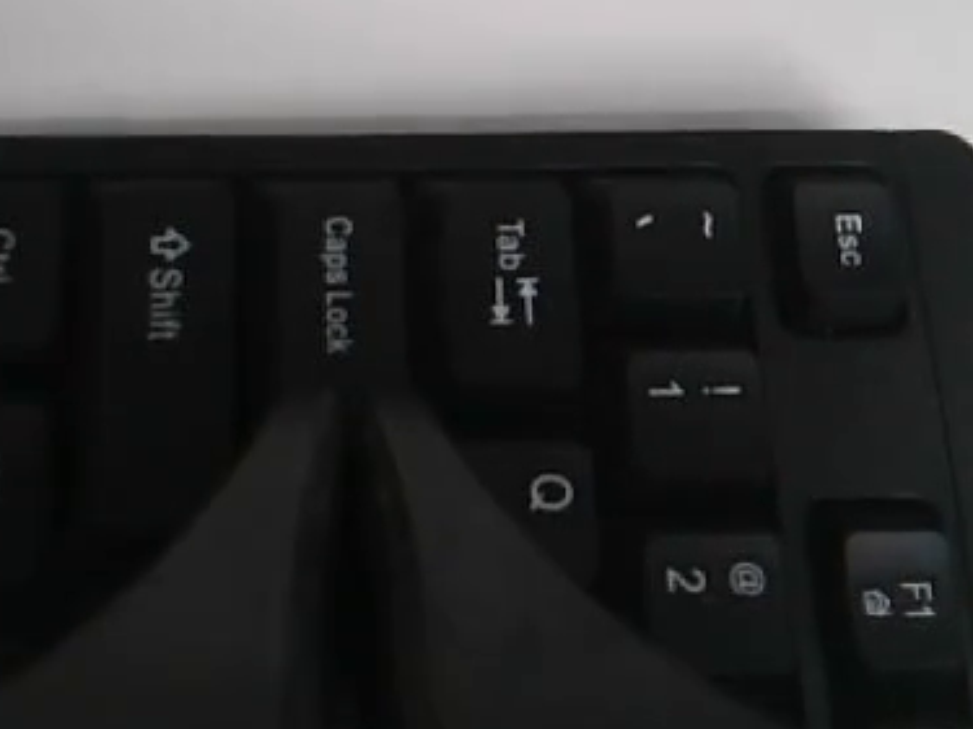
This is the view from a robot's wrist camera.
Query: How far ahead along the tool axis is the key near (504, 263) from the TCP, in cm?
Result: 2.8 centimeters.
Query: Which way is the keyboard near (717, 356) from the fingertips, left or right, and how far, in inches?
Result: Right by 1.6 inches.
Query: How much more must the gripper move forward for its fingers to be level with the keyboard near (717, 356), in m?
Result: 0.022 meters.
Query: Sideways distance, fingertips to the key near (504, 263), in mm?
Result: Right by 18 millimeters.
